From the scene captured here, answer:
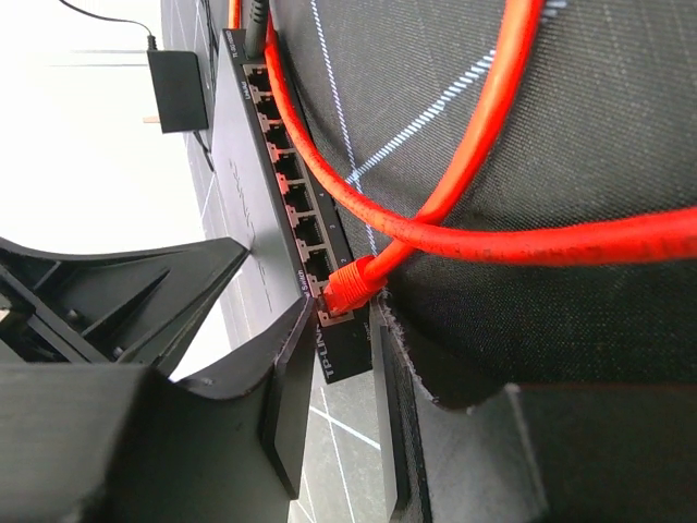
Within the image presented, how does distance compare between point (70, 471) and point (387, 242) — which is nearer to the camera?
point (70, 471)

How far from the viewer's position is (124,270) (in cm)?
20.8

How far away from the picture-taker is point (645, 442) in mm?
31

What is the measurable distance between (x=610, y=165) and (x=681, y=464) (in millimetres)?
52

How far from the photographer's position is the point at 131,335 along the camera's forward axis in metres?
0.198

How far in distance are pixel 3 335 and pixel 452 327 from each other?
0.185m

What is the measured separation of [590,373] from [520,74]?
5.7cm

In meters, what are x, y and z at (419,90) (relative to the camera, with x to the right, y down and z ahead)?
(0.018, -0.044, 0.110)

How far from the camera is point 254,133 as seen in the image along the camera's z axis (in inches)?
6.83

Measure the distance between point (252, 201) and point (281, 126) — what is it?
3.7cm

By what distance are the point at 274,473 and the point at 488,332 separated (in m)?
0.059

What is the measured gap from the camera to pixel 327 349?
0.486 feet

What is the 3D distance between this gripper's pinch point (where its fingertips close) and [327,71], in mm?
88

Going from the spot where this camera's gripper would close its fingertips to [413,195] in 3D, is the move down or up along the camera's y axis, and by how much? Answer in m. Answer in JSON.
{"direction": "up", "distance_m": 0.037}

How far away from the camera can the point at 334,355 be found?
14.9 centimetres

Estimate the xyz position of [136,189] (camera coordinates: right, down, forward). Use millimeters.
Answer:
(-333, -112, 661)

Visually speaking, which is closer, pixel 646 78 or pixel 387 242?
pixel 646 78

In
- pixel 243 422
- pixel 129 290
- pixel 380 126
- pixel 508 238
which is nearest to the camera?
pixel 243 422

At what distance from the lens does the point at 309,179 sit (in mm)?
173

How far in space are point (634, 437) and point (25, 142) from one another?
2.586 feet

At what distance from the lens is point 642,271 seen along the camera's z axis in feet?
0.222

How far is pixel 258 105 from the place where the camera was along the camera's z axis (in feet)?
0.584

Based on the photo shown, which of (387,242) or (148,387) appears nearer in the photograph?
(148,387)

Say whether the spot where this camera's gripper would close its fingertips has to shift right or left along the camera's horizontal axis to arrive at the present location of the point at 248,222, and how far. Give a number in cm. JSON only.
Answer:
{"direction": "left", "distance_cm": 4.8}

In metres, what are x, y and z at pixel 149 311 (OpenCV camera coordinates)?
(-0.095, 0.024, 0.202)

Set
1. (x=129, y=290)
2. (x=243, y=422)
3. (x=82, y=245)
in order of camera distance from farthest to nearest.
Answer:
(x=82, y=245) → (x=129, y=290) → (x=243, y=422)

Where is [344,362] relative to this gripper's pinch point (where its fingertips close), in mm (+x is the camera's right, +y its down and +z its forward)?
(1, 18, 1)
